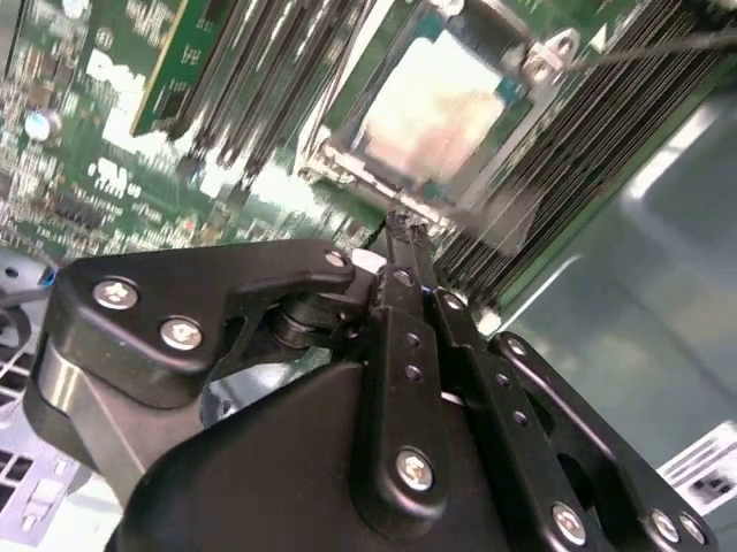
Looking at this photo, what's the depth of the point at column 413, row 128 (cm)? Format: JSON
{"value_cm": 17.1}
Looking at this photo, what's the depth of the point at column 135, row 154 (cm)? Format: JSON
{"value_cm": 17.8}
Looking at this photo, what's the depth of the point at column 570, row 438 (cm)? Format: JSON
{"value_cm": 10.1}
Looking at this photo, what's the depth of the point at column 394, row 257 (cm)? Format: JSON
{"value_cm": 14.2}
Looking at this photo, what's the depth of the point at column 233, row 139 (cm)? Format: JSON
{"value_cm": 17.4}
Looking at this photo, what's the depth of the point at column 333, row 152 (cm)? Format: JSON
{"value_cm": 17.7}
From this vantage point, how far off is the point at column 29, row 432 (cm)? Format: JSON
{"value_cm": 20.4}
